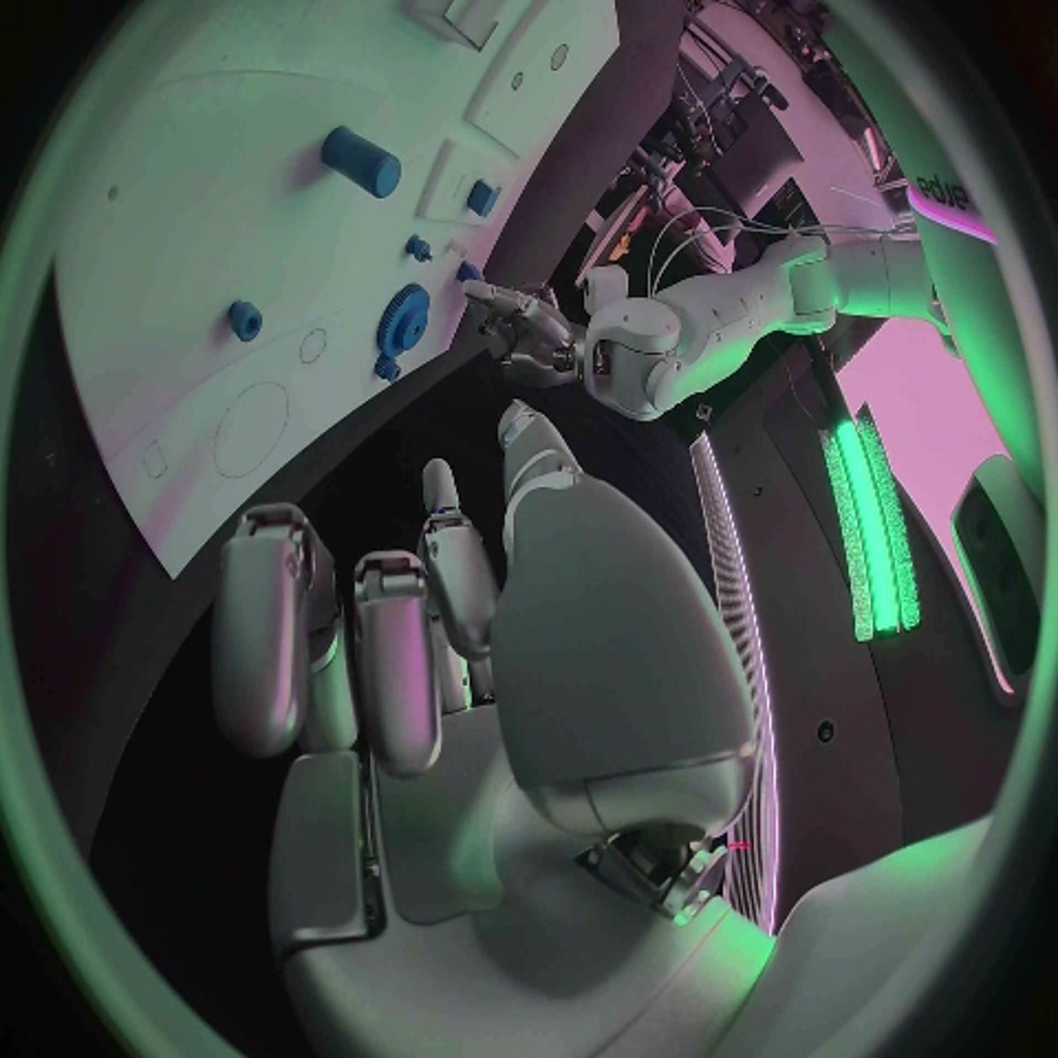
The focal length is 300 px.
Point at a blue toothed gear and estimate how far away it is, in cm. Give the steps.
Location: (406, 318)
Edge pixels: (387, 355), (421, 288)
Span in the image = √((421 − 387)² + (355 − 288)²) = 75 px
Actual span ≈ 5.7 cm
Depth = focal length × actual span ÷ span in the image = 300 × 5.7 ÷ 75 = 22.8 cm
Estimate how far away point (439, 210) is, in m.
0.17
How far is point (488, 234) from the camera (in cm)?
26.9
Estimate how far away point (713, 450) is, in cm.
224.3
